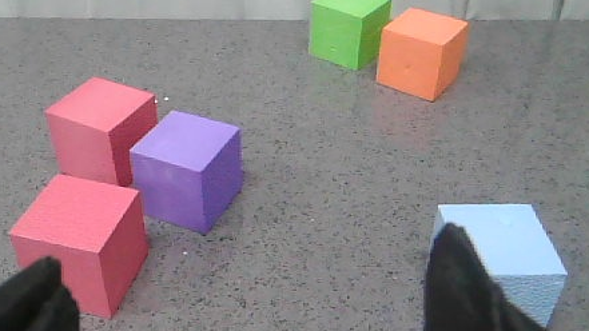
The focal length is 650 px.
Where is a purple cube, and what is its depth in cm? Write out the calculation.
Location: (186, 164)
Edges: (170, 222), (200, 117)
Apparent size = √((200 - 170)² + (222 - 117)²) = 109 px
Physical size ≈ 8.2 cm
Depth = focal length · physical size / apparent size = 650 · 8.2 / 109 = 48.9 cm
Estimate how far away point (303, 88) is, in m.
0.650
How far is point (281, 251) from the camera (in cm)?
47.2
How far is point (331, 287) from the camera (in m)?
0.445
